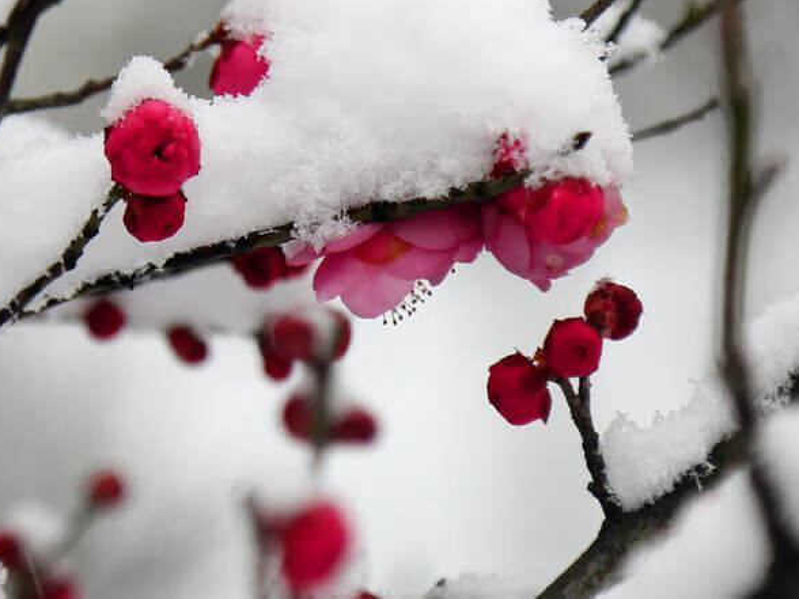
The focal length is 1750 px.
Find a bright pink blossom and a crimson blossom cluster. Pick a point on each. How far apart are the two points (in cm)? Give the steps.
Bright pink blossom: at (393, 258), depth ≈ 24.2 cm
Crimson blossom cluster: at (561, 355), depth ≈ 25.1 cm
Difference across the image ≈ 2.9 cm
Depth difference = 25.1 − 24.2 = 0.9 cm
Distance = √(difference across the image² + depth difference²) = √(2.9² + 0.9²) = 3.0 cm
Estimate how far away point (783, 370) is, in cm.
25.0
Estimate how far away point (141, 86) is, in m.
0.242
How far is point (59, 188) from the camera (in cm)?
27.4
